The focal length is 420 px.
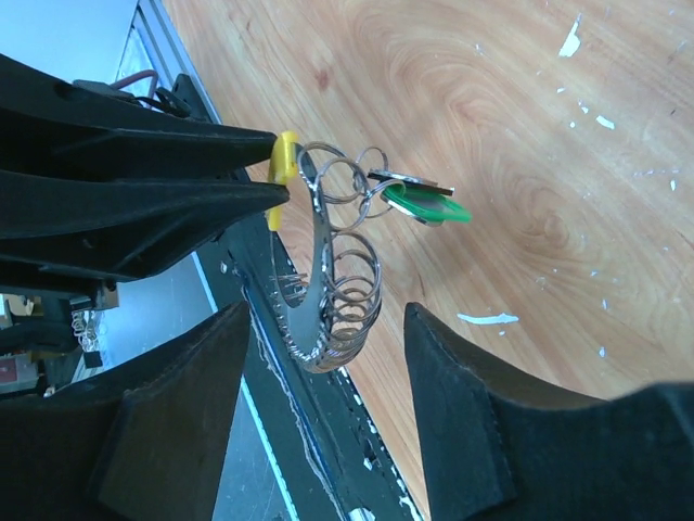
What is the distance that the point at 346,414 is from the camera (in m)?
0.297

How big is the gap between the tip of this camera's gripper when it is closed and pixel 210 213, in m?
0.068

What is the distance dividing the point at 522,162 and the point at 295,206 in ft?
0.595

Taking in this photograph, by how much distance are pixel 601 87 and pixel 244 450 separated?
38.4 centimetres

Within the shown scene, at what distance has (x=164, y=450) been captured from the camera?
0.077 meters

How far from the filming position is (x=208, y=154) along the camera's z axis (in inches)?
6.80

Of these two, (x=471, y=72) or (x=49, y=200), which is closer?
(x=49, y=200)

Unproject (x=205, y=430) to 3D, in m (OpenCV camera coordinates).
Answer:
(-0.033, 0.041, 0.100)

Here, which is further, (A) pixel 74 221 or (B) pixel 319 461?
(B) pixel 319 461

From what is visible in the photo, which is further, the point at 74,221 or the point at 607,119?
the point at 607,119

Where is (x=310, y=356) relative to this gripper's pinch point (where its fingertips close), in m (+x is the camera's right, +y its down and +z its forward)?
(-0.007, 0.020, 0.019)

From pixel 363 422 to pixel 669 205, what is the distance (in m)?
0.213

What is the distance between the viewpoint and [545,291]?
201 millimetres

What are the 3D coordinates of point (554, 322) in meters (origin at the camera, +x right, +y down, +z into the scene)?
(0.099, 0.031, 0.198)

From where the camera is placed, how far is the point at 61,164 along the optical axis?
6.03 inches

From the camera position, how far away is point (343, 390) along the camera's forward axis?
300 millimetres

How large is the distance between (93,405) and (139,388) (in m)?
0.016

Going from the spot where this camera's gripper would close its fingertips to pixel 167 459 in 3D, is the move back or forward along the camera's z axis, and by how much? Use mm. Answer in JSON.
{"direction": "back", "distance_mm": 70}

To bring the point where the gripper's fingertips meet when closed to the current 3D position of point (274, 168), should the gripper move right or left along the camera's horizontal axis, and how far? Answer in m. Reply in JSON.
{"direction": "left", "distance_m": 0.022}

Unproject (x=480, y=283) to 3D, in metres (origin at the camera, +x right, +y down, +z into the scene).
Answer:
(0.073, 0.014, 0.225)

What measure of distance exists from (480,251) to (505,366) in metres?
0.143

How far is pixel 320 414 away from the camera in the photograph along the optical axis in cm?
31.6

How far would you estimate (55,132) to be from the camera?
0.461ft

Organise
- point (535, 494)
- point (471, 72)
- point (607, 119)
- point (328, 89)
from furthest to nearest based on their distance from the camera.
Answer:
point (328, 89)
point (471, 72)
point (607, 119)
point (535, 494)

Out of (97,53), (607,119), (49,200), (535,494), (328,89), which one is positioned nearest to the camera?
(535,494)

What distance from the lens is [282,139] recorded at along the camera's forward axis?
158 mm

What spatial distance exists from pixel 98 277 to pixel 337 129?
19.0cm
